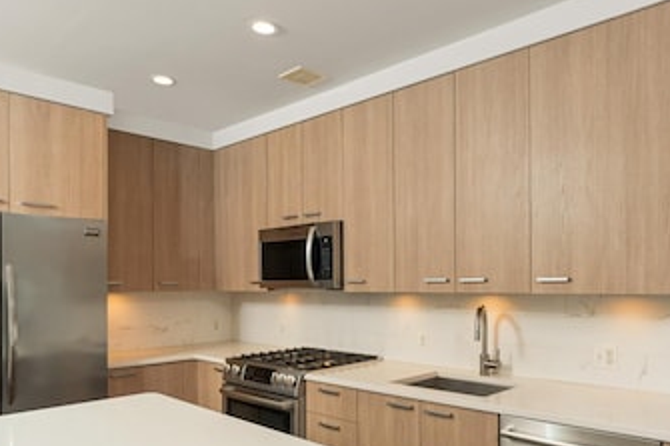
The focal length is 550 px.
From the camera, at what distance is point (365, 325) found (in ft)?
11.6

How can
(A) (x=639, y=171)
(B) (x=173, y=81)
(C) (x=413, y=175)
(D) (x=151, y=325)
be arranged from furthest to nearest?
(D) (x=151, y=325) > (B) (x=173, y=81) > (C) (x=413, y=175) > (A) (x=639, y=171)

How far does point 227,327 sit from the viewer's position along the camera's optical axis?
15.5 ft

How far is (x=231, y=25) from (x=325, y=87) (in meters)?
0.81

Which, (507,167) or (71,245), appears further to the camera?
(71,245)

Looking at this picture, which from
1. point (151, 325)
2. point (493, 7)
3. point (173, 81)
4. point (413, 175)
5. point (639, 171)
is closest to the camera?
point (639, 171)

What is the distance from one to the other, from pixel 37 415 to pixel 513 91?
2.23 metres

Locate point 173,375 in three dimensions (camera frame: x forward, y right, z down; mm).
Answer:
(3773, -1064, 1040)

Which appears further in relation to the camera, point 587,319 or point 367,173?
point 367,173

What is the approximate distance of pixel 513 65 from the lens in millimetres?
2423

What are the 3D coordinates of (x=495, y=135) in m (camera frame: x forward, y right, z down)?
(2.46, 0.73, -0.38)

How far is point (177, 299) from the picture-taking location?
4472 millimetres

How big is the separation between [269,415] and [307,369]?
0.35m

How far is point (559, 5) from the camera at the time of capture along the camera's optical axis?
7.46 ft

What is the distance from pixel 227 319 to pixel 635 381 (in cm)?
335

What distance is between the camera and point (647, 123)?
1.98 metres

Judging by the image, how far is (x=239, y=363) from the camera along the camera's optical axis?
11.0ft

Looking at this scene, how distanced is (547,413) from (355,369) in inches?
52.1

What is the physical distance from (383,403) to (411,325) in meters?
0.84

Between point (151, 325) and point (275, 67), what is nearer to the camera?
point (275, 67)

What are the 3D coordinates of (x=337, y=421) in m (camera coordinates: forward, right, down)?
(2.69, 0.02, 1.00)

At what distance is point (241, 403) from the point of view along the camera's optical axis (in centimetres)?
324

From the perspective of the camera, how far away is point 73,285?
327 cm
